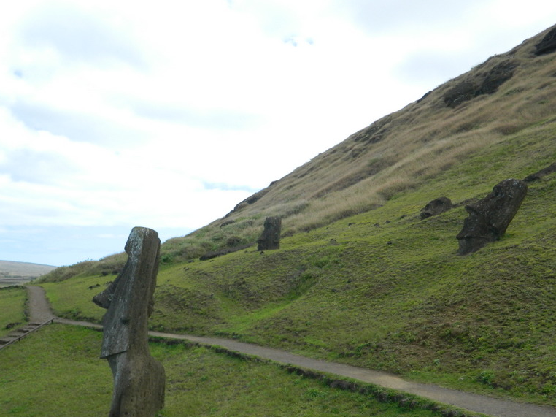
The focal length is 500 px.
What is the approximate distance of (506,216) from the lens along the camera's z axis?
23.5 metres

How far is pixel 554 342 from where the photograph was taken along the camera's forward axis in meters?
14.0

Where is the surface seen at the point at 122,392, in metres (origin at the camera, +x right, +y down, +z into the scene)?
(-4.54, 5.38, 14.28)

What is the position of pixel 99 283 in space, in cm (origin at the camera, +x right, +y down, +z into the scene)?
(-1450, 612, 4000)

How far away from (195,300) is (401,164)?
3533cm

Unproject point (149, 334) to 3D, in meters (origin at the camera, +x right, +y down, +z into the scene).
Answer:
(-6.56, 6.44, 25.20)

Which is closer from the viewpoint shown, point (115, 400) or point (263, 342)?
point (115, 400)

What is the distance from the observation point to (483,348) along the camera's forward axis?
15013mm

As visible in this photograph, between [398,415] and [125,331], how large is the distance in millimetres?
7971

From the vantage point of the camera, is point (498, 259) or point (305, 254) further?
point (305, 254)

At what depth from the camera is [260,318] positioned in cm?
2434

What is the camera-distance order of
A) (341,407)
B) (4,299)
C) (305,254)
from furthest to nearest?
(4,299), (305,254), (341,407)

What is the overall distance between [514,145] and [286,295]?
26917 millimetres

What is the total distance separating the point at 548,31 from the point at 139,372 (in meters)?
88.2

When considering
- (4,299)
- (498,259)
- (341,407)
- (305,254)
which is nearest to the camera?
(341,407)

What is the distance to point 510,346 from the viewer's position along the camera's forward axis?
48.0 feet

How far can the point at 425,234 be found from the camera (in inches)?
1133

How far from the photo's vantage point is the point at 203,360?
2013cm

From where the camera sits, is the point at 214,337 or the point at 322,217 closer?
the point at 214,337

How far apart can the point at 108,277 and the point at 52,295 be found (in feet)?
18.0

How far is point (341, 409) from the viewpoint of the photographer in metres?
13.4

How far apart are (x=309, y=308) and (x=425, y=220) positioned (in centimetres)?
1134

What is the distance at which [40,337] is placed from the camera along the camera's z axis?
88.2 ft
